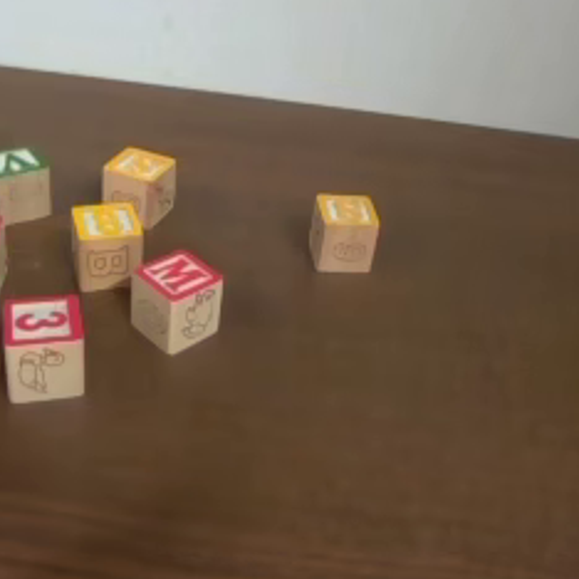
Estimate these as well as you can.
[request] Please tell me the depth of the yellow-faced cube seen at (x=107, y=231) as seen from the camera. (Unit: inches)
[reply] 15.2 in
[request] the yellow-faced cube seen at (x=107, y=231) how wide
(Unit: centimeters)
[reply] 3.1 cm
